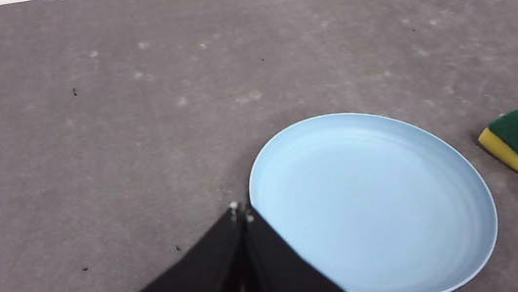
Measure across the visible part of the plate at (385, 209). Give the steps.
Real size ≈ 20.0 cm
Edge pixels: (283, 129), (472, 276)
Apparent size = √((472 − 283)² + (276 − 129)²) = 239 px
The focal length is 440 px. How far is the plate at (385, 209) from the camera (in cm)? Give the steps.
Distance = focal length × real size / apparent size = 440 × 20.0 / 239 = 36.8 cm
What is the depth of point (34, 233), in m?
0.379
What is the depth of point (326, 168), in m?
0.427
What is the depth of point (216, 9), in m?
0.688
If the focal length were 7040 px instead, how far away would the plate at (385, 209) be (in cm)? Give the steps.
Distance = focal length × real size / apparent size = 7040 × 20.0 / 239 = 589.1 cm
